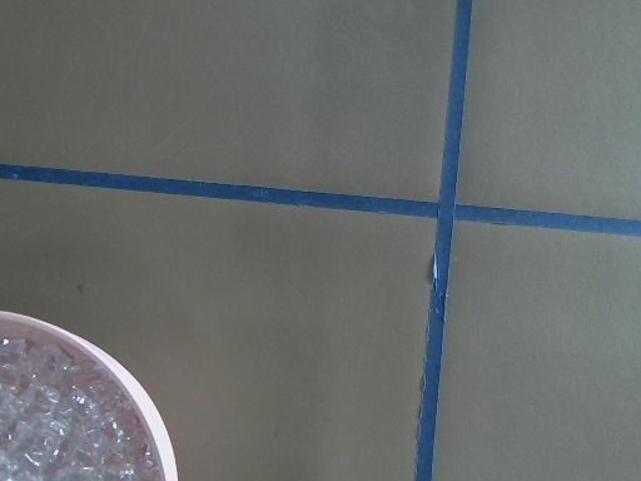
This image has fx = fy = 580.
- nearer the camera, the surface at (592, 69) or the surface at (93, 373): surface at (93, 373)
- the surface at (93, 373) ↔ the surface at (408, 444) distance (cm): 20
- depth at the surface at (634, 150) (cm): 38
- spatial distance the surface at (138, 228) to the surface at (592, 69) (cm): 32
